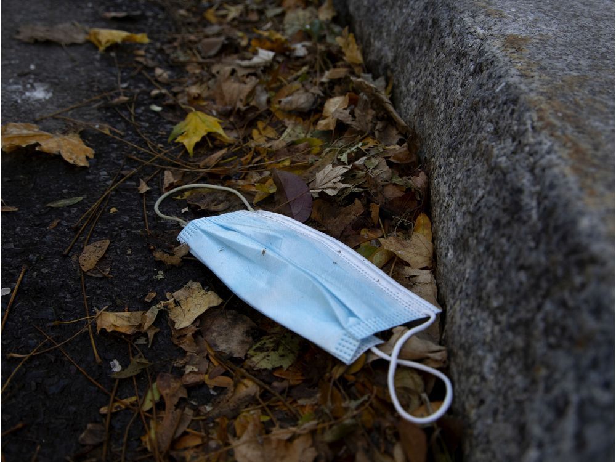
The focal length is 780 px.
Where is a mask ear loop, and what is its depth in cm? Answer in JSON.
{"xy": [414, 366], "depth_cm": 44.0}
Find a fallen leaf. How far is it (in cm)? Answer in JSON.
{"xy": [170, 411], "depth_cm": 45.9}
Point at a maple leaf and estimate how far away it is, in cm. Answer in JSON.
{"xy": [197, 130], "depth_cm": 66.5}
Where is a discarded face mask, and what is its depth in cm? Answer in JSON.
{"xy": [309, 285], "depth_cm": 48.7}
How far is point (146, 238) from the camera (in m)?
0.566
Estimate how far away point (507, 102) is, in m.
0.450
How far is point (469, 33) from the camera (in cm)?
52.2
